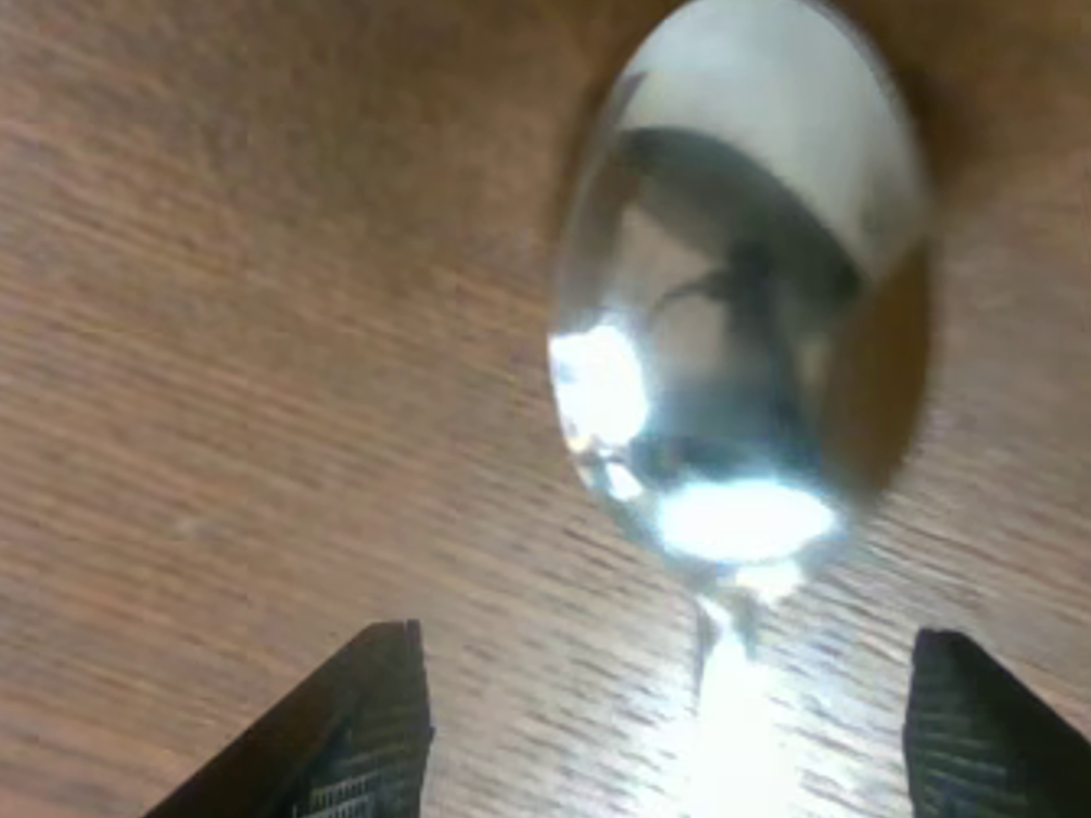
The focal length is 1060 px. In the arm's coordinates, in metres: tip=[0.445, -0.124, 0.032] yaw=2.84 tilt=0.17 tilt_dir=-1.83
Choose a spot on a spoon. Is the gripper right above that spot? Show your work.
Spoon: at (740, 327)
Where the gripper would land: (655, 557)
Offset right in the image ≈ 0.008 m
Offset up in the image ≈ 0.027 m
Image right, in the arm's axes = (cos(yaw), sin(yaw)) = (cos(2.84), sin(2.84)) = (-0.955, 0.297)
Image up, in the arm's axes = (-sin(yaw), cos(yaw)) = (-0.297, -0.955)
Move = offset right × image right + offset up × image up = 0.008 × (-0.955, 0.297) + 0.027 × (-0.297, -0.955) = (-0.016, -0.023) m
Goal = tip + move = (0.445, -0.124) + (-0.016, -0.023) = (0.429, -0.147) m
Distance to move = √((-0.016)² + (-0.023)²) = 0.028 m
Lined up (within 0.02 m)? 0.028 ≥ 0.02, so no
